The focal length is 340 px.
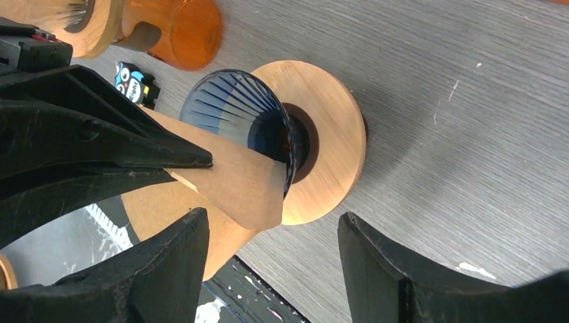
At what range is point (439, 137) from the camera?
287 millimetres

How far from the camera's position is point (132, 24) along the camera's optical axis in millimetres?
302

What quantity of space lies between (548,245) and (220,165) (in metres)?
0.25

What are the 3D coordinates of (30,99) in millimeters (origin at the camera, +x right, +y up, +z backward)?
(-85, 21, -112)

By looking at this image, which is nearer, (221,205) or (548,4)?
(221,205)

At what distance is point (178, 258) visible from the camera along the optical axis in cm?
10.2

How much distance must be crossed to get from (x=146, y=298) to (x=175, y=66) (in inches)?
13.96

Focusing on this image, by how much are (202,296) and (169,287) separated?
371 mm

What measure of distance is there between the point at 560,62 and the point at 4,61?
323 millimetres

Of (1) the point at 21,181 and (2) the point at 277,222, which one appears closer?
(1) the point at 21,181

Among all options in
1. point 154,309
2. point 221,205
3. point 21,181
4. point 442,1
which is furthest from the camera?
point 442,1

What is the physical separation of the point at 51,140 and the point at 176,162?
63 millimetres

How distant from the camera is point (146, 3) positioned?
309 mm

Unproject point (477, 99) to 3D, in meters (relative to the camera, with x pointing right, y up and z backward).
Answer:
(0.152, 0.048, -0.272)

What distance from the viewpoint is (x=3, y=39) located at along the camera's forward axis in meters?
0.12

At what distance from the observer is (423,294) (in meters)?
0.06

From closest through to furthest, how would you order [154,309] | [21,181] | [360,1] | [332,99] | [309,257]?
[154,309] → [21,181] → [332,99] → [360,1] → [309,257]

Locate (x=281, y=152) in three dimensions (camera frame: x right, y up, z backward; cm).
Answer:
(-0.2, 0.6, -25.2)

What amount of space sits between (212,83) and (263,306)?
11.01 inches

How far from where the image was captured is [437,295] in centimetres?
5.7

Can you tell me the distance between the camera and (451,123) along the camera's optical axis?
11.09 inches

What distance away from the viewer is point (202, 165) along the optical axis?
7.11 inches
